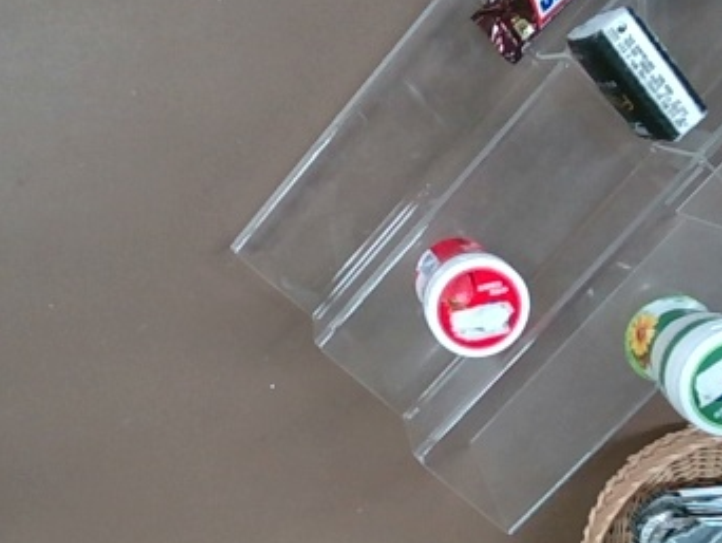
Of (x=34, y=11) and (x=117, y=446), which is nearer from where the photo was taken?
(x=34, y=11)

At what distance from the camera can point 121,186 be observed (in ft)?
1.886

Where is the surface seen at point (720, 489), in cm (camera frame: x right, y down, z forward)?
(25.6, 15.5, 59.2)

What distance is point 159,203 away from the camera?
57.8 centimetres

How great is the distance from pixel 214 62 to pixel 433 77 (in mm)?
145

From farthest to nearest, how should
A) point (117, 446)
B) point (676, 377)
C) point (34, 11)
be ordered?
point (117, 446)
point (34, 11)
point (676, 377)

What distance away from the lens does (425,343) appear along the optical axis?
1.952ft

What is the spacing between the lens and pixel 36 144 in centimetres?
56.6

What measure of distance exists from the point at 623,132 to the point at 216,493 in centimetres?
39.3

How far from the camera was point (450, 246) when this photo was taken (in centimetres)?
45.5

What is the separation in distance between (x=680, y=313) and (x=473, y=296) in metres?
0.117

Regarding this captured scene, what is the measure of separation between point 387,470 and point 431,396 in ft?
0.242

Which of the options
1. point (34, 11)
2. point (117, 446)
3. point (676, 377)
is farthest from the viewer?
point (117, 446)

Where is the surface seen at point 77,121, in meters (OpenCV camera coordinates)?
(-0.188, -0.099, 0.564)

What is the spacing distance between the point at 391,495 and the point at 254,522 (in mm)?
108

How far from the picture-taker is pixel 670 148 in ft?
1.856

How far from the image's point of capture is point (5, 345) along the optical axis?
0.594 metres

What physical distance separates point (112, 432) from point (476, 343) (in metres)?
0.325

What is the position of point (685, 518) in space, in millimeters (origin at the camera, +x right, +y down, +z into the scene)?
(226, 172, 577)

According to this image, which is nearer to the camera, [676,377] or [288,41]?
[676,377]

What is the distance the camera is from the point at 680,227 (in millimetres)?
550

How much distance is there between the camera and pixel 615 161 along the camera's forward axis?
1.941 feet

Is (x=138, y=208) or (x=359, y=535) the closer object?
(x=138, y=208)
